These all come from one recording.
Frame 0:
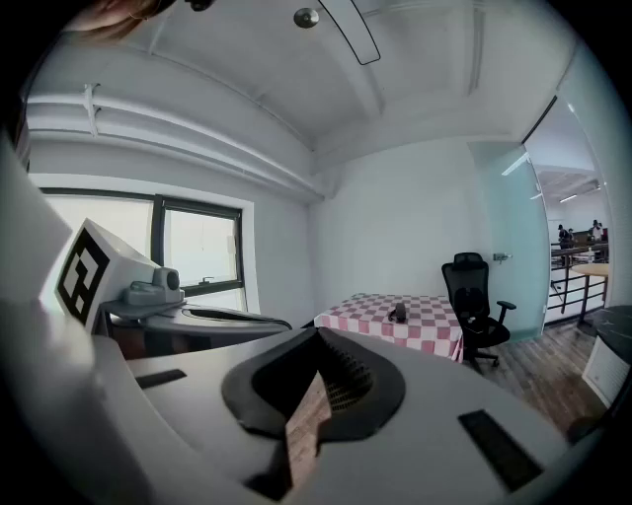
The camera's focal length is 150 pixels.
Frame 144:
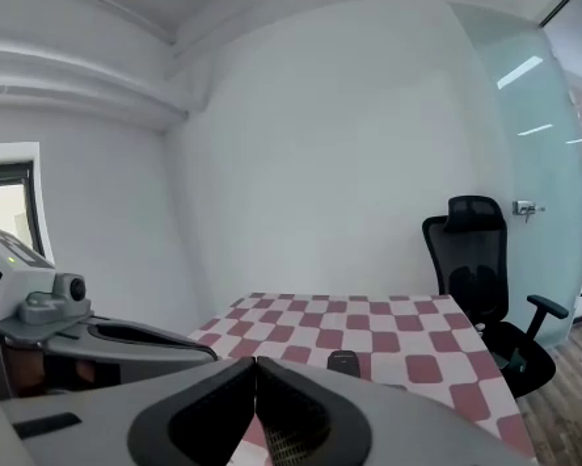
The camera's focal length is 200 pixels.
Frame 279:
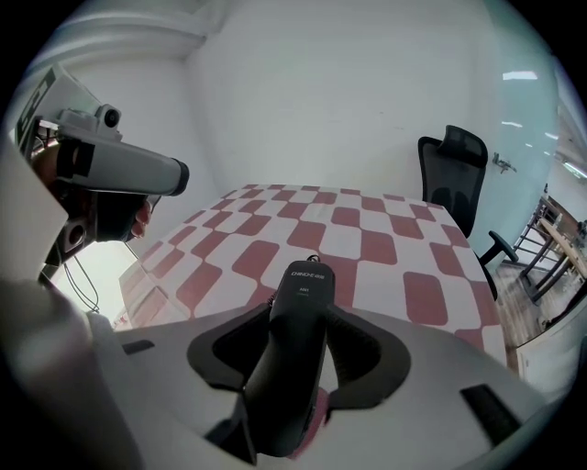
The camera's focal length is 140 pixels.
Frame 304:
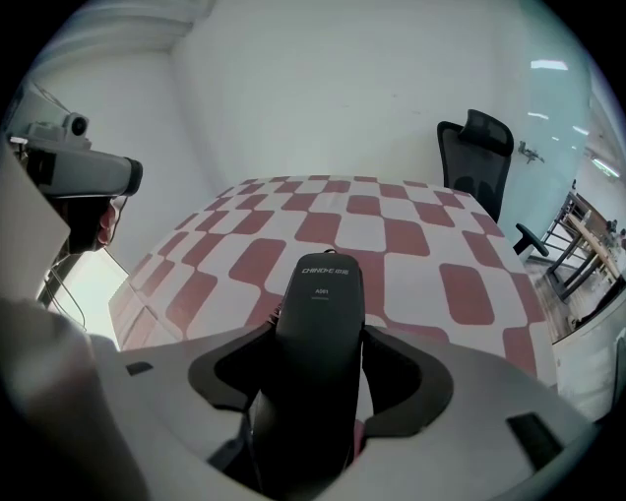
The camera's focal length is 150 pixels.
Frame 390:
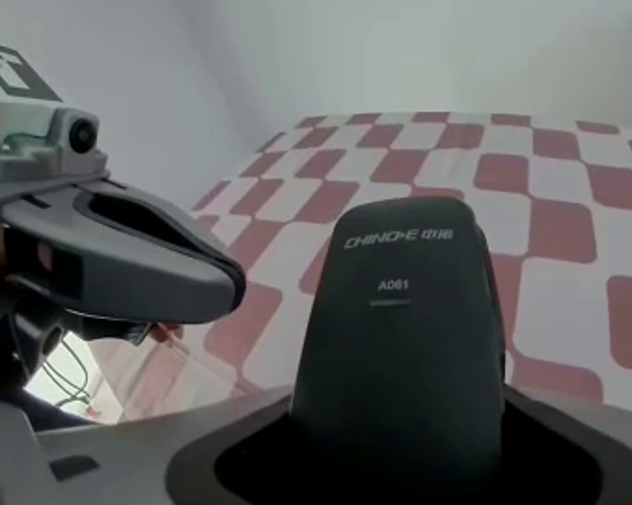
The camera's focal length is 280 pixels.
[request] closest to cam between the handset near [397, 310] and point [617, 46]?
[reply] The handset near [397, 310].
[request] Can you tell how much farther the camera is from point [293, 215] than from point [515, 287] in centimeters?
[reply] About 18.9 cm.
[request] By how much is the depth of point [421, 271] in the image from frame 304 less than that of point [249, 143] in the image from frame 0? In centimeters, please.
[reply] 93.2 cm.
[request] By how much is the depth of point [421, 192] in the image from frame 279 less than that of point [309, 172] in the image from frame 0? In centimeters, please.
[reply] 157.7 cm.
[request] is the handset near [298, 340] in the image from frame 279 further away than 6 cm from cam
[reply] Yes.
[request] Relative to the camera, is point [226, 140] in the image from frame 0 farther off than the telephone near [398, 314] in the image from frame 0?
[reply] Yes.
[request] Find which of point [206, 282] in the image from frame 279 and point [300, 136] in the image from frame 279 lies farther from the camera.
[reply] Point [300, 136] in the image from frame 279.
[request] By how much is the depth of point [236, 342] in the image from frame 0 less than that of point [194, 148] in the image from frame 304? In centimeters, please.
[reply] 88.5 cm.
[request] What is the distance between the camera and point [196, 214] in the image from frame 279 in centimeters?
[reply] About 42.6 cm.
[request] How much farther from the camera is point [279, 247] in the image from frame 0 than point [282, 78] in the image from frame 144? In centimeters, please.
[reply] 66.0 cm.
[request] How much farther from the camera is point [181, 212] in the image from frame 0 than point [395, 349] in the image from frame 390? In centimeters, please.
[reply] 103.5 cm.
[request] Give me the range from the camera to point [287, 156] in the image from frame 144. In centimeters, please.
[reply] About 124.1 cm.
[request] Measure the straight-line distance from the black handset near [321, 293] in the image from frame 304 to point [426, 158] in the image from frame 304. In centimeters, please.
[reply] About 103.9 cm.
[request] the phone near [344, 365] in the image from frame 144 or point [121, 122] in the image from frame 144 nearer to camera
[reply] The phone near [344, 365] in the image from frame 144.
